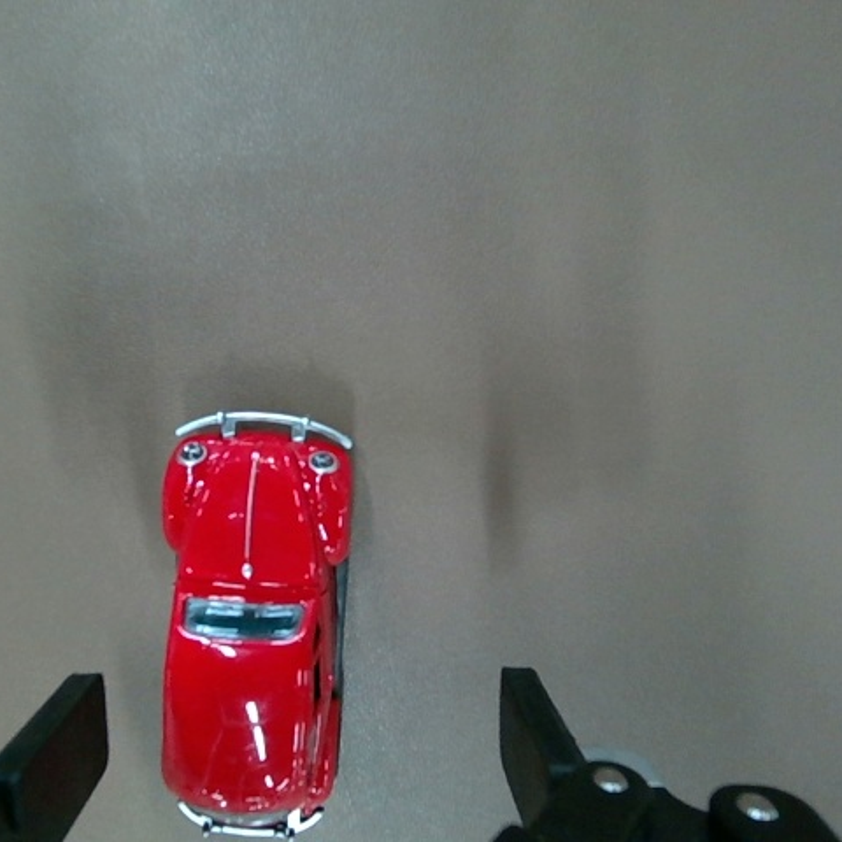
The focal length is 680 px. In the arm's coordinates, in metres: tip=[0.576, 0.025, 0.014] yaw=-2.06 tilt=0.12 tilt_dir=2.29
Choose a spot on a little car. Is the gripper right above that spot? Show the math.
Little car: pixel (248, 635)
Spot straight below the gripper: (306, 685)
Offset right in the image ≈ -0.011 m
Offset up in the image ≈ 0.020 m
Image right, in the arm's axes = (cos(yaw), sin(yaw)) = (cos(-2.06), sin(-2.06)) = (-0.470, -0.883)
Image up, in the arm's axes = (-sin(yaw), cos(yaw)) = (0.883, -0.470)
Move = offset right × image right + offset up × image up = -0.011 × (-0.470, -0.883) + 0.020 × (0.883, -0.470) = (0.023, 0.000) m
Goal = tip + move = (0.576, 0.025) + (0.023, 0.000) = (0.599, 0.025) m
Distance to move = √(0.023² + 0.000²) = 0.023 m
Lined up (within 0.02 m)? 0.023 ≥ 0.02, so no
